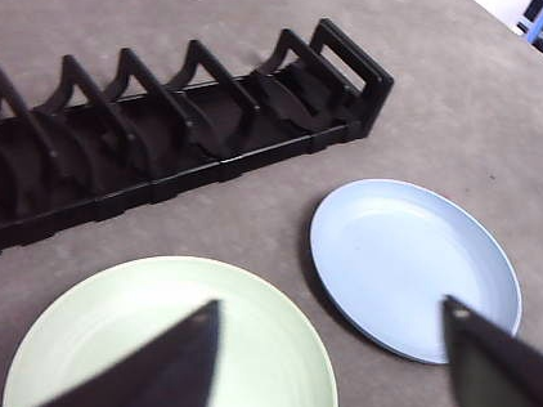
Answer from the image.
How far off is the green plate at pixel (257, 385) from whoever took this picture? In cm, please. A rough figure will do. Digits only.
41
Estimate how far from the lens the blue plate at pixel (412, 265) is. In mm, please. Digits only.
527
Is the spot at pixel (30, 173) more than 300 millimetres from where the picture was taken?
Yes.
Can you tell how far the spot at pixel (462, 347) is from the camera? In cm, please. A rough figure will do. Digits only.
11
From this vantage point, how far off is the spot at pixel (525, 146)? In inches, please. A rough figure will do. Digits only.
29
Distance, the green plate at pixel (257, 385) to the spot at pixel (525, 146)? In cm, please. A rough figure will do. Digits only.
51
